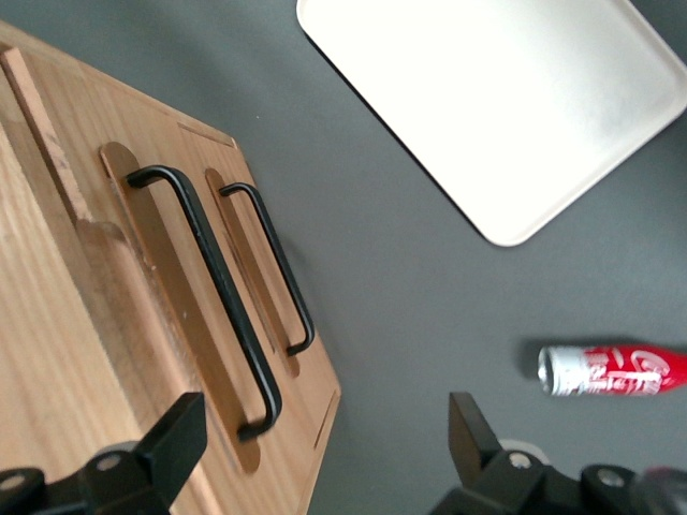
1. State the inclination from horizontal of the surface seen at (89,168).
90 degrees.
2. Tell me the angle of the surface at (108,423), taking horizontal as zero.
6 degrees.
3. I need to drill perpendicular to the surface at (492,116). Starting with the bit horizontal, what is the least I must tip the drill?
89 degrees.
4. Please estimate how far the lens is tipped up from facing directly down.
10 degrees.
